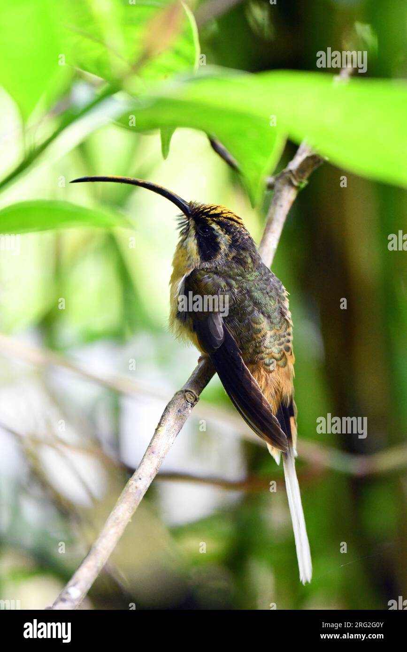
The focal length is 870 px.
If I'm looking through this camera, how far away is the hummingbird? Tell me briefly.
Around 12.1 inches.
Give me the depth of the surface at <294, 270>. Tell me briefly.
It's about 15.0 inches away.
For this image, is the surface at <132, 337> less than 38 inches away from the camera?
Yes.
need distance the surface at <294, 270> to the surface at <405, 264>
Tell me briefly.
Straight line: 1.9 inches.
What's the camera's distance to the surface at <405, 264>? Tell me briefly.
Depth: 15.1 inches.
